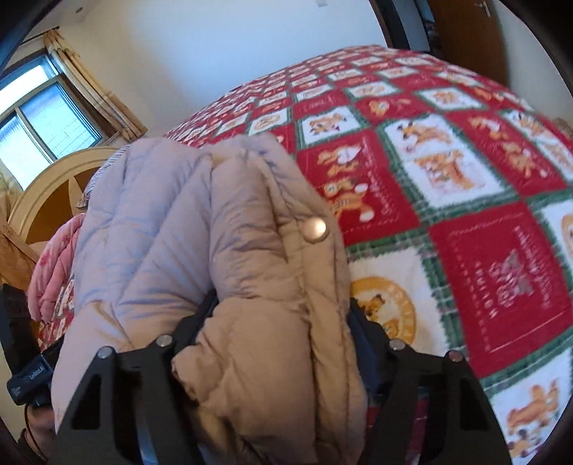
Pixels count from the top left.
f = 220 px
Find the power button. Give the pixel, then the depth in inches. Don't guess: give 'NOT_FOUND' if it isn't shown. NOT_FOUND
